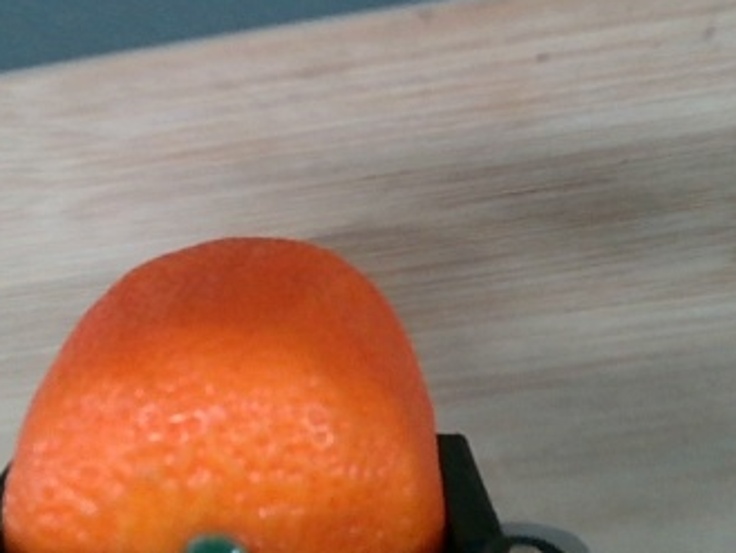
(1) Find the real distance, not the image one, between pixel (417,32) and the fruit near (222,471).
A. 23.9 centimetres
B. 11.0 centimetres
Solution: B
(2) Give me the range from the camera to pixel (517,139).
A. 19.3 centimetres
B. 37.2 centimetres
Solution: A
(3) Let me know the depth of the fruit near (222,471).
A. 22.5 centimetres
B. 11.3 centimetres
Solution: B
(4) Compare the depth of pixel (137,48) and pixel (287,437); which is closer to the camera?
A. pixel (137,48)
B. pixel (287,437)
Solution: B
